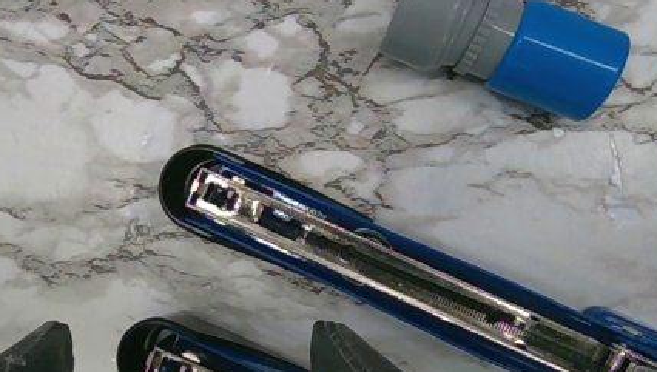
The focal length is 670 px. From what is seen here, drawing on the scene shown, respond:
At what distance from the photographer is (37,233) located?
23.0 cm

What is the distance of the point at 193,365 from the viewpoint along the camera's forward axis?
197 millimetres

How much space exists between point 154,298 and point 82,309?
0.091 ft

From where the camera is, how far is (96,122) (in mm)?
231

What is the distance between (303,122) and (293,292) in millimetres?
57

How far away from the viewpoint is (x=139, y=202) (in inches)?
9.02

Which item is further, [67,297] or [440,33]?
[67,297]

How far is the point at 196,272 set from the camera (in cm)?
22.8

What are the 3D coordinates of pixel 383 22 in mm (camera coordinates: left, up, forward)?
(-17, 53, 229)

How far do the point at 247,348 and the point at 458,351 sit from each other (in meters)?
0.070

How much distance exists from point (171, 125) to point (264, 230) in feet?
0.177

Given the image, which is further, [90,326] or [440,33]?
[90,326]

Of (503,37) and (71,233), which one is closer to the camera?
(503,37)

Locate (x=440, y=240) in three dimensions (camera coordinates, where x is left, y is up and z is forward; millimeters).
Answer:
(-36, -18, 226)

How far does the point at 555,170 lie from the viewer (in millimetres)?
226

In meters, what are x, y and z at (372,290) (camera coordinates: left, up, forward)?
(-0.012, -0.032, 0.203)

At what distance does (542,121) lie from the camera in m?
0.227

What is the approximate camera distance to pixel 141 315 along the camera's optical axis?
0.747 ft

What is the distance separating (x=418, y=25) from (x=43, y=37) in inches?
5.13

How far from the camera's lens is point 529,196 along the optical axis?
8.90 inches

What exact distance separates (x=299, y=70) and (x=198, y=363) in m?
0.102
